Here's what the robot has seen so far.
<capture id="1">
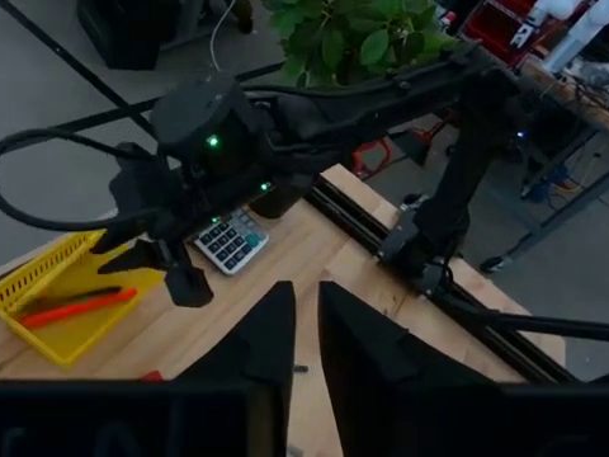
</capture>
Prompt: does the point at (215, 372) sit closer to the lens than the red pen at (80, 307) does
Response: yes

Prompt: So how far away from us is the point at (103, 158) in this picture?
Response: 1.76 m

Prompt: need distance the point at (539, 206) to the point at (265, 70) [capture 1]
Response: 2.41 m

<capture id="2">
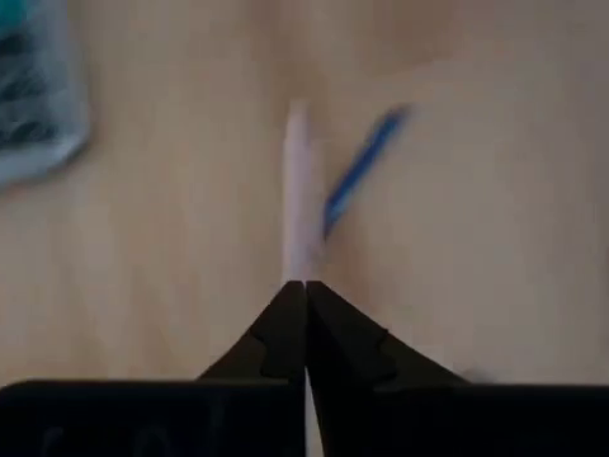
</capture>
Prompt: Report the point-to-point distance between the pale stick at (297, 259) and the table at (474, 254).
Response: 0.08 m

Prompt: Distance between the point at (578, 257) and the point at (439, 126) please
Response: 0.09 m

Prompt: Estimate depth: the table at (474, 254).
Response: 0.20 m

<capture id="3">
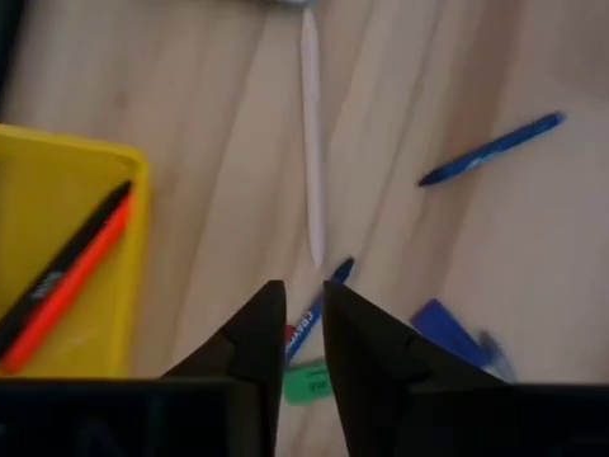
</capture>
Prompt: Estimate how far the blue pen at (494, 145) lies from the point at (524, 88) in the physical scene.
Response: 0.04 m

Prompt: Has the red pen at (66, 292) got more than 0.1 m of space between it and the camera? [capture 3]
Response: yes

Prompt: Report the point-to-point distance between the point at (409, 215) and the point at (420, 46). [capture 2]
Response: 0.08 m

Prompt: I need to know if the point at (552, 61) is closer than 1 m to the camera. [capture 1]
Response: no

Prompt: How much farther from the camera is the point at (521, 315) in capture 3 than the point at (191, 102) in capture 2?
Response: 0.05 m

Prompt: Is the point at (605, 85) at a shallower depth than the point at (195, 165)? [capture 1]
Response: no

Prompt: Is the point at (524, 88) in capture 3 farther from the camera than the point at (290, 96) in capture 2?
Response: yes

